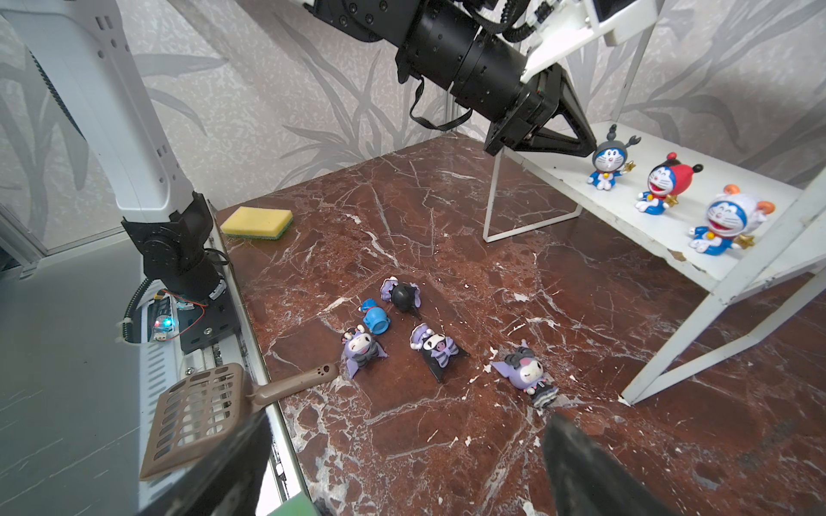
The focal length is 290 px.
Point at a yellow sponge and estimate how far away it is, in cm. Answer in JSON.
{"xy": [254, 222], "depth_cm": 56.1}
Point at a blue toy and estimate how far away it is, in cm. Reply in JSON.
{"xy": [377, 319], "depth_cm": 37.5}
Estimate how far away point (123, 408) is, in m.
0.332
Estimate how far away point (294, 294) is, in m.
0.450
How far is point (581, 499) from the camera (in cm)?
7.6
